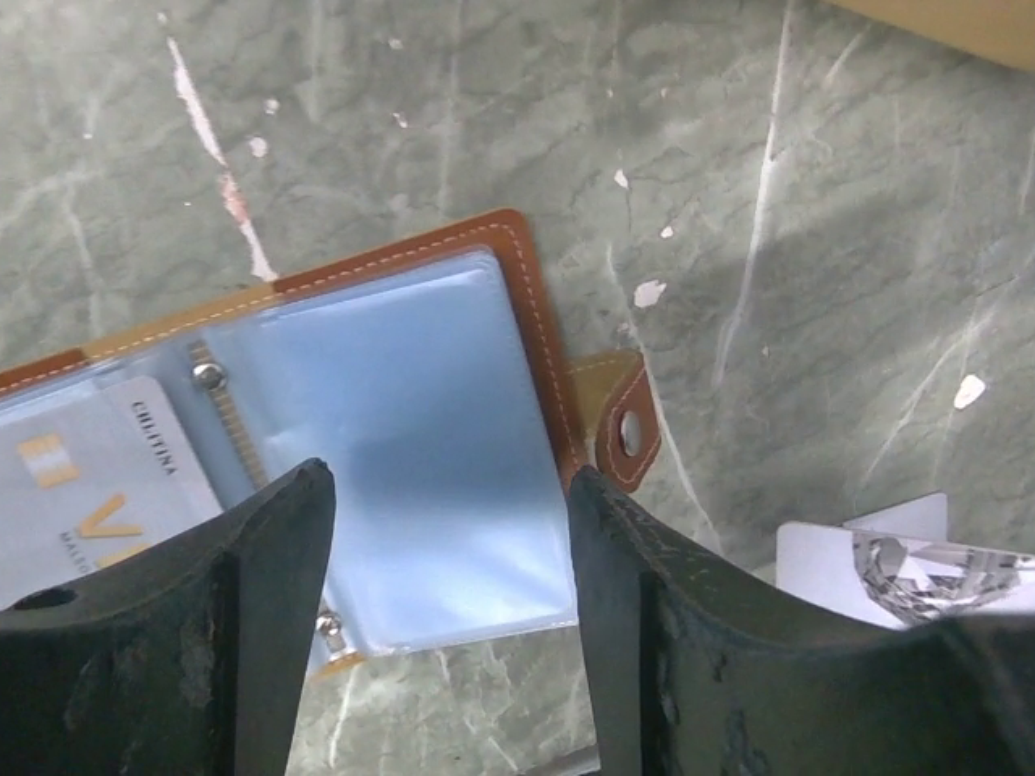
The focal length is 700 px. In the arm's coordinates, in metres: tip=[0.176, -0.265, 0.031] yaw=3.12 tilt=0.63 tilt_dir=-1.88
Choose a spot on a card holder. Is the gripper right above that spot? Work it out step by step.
Card holder: at (377, 364)
Going straight down, the gripper lands at: (439, 449)
Gap right in the picture ≈ -0.013 m
Gap up in the picture ≈ 0.021 m
Picture right, in the arm's axes = (cos(yaw), sin(yaw)) = (cos(3.12), sin(3.12)) = (-1.000, 0.022)
Picture up, in the arm's axes = (-sin(yaw), cos(yaw)) = (-0.022, -1.000)
Move = gap right * picture right + gap up * picture up = -0.013 * (-1.000, 0.022) + 0.021 * (-0.022, -1.000) = (0.013, -0.021) m
New position = tip + move = (0.176, -0.265) + (0.013, -0.021) = (0.189, -0.286) m
Length of the move = sqrt(0.013^2 + (-0.021)^2) = 0.025 m
Lined up (within 0.02 m)? 0.025 >= 0.02, so no
